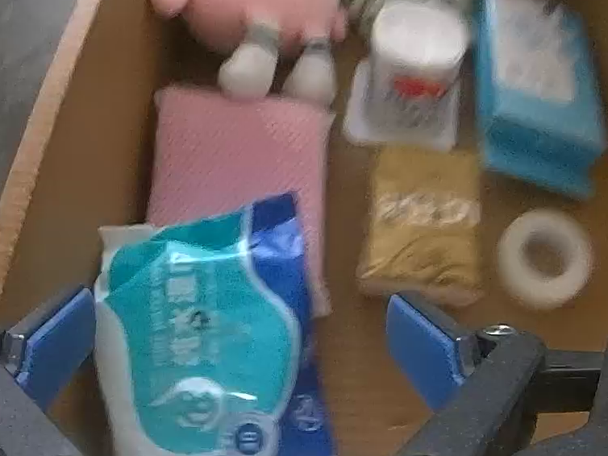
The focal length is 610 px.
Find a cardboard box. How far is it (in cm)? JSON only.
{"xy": [79, 77], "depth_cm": 21.4}
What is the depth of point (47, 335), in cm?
10.9
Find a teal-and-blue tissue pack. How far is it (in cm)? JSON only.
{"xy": [216, 335], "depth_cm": 20.7}
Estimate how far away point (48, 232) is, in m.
0.191
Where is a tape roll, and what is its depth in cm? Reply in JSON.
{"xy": [544, 259], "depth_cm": 26.6}
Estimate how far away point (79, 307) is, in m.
0.123
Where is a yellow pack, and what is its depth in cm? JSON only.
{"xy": [422, 222], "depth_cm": 25.9}
